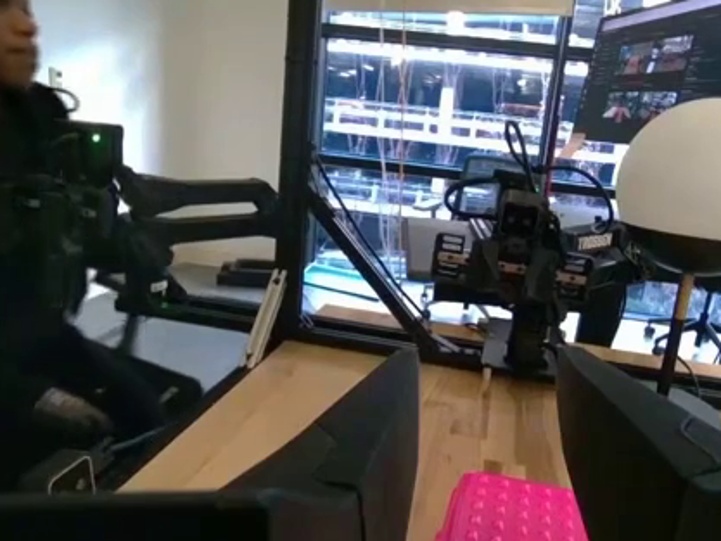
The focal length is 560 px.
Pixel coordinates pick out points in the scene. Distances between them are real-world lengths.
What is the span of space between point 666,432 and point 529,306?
0.731 meters

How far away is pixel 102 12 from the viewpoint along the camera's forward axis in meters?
2.286

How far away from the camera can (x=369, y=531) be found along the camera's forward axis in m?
0.062

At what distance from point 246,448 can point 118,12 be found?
2.282 meters

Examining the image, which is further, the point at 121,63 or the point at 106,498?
the point at 121,63

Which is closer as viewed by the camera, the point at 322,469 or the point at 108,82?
the point at 322,469

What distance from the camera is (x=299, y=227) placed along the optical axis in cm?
76.2

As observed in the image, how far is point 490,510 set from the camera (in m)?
0.406

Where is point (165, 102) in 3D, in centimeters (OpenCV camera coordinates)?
(-85.3, -74.1, 260.0)

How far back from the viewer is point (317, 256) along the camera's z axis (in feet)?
2.715

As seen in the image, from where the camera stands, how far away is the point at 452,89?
10.353 ft

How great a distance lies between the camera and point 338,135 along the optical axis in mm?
3299

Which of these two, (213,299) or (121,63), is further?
(121,63)

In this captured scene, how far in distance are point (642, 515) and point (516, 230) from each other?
1.975 ft

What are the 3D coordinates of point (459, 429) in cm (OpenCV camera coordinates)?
(11.4, 18.3, 63.5)

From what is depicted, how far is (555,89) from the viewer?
2942mm

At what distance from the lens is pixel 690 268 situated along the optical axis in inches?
23.43

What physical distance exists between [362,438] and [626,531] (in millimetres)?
37

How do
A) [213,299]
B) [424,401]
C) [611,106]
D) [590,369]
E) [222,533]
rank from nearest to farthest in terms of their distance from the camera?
[222,533], [590,369], [424,401], [213,299], [611,106]

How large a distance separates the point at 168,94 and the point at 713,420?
8.232 ft

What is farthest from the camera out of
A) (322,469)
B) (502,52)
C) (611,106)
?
(502,52)

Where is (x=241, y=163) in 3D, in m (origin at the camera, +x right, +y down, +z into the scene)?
(-0.539, -0.493, 2.672)

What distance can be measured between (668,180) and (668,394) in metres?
0.267
